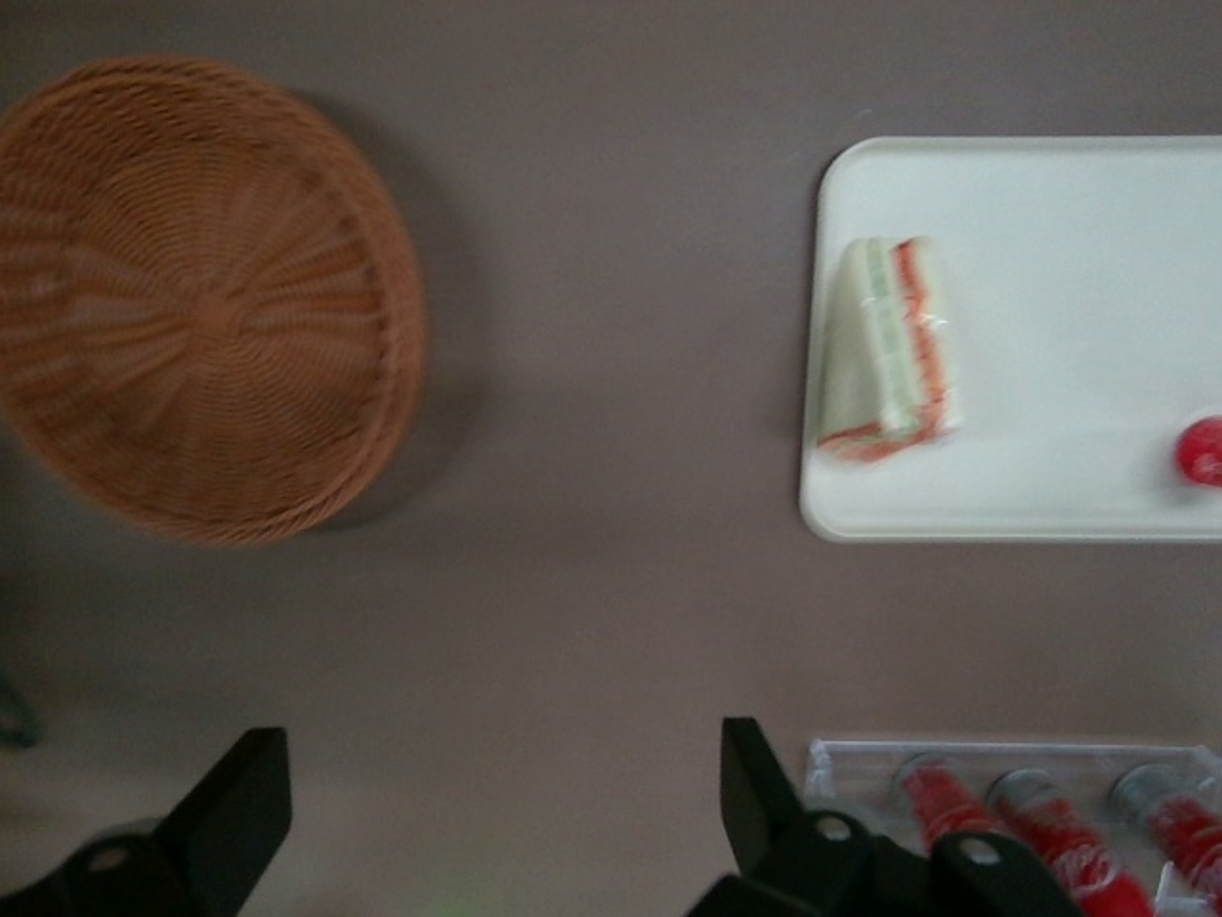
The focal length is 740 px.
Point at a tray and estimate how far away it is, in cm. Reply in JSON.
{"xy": [1070, 461], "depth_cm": 51.7}
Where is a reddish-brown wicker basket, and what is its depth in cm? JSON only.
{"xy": [201, 295], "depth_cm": 49.7}
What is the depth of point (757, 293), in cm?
49.6
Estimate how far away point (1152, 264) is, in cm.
48.3
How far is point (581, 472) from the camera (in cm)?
53.0
